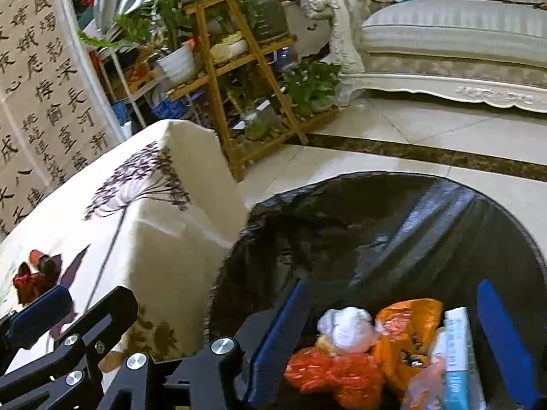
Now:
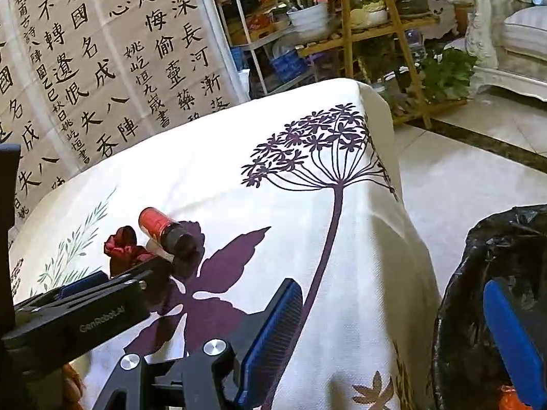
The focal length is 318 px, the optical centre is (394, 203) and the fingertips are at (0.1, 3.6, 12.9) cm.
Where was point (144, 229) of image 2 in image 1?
[31, 265]
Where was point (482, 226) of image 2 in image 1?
[249, 217]
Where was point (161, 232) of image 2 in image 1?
[39, 262]
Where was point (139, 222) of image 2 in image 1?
[29, 260]
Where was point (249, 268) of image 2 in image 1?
[77, 274]
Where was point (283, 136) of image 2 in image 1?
[111, 179]
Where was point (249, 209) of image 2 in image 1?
[84, 235]
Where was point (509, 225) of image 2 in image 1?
[263, 209]
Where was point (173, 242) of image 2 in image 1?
[42, 266]
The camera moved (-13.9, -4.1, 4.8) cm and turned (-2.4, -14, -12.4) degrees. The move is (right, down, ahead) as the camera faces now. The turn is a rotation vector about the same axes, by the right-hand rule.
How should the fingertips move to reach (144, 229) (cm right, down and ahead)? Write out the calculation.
Match in image 1: (31, 265)
Lens distortion: too large to triangulate
Depth by eye ≈ 18.9 cm
Right of the camera ≈ -19.3 cm
Down from the camera ≈ 2.0 cm
Offset = (right, down, depth) − fingertips = (-19.3, 2.0, 18.9) − (0.1, 3.6, 12.9) = (-19.4, -1.6, 6.0) cm
If I closed now, would that point be between the fingertips? no
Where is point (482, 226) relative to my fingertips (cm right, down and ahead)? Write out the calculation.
Match in image 1: (249, 217)
Lens distortion: too large to triangulate
Depth by eye ≈ 25.8 cm
Right of the camera ≈ 7.4 cm
Down from the camera ≈ 1.9 cm
Offset = (right, down, depth) − fingertips = (7.4, 1.9, 25.8) − (0.1, 3.6, 12.9) = (7.3, -1.7, 12.9) cm
If I closed now, would that point be between the fingertips? no
